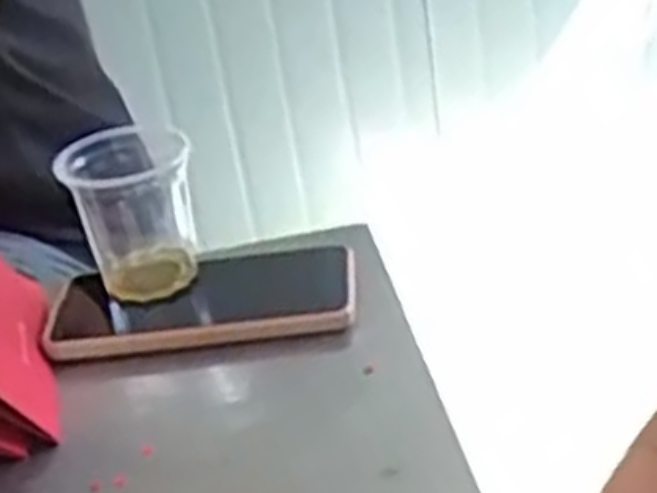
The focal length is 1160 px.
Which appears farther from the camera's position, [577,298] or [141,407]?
[577,298]

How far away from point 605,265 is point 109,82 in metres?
1.249

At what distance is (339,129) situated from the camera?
229.3 centimetres

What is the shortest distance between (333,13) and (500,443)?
906 mm

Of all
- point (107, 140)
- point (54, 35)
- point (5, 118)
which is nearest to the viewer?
point (107, 140)

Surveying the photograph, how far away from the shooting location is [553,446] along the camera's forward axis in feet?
7.272

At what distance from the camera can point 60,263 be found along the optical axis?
3.358ft

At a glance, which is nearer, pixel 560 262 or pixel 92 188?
pixel 92 188

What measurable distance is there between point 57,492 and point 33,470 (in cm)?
2.4

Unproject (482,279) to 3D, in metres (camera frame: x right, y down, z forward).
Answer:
(0.290, 0.062, 2.166)

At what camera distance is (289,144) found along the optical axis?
2.140 metres

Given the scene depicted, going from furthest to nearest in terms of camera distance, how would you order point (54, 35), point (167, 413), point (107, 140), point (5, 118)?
point (54, 35), point (5, 118), point (107, 140), point (167, 413)

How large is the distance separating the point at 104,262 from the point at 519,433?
5.362 feet

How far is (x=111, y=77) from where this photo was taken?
50.97 inches

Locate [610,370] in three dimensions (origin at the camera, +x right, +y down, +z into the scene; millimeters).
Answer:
(553, 244, 2251)

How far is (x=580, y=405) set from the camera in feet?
7.333

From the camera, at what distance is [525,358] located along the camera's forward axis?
2.224 meters

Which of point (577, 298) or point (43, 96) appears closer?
point (43, 96)

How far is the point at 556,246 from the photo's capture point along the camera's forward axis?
219.8 centimetres

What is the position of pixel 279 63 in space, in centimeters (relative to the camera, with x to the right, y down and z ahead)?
(-9.0, -33.9, 216.4)

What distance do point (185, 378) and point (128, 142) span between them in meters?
0.142

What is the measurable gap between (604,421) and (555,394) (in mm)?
112

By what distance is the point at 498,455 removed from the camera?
7.175 ft
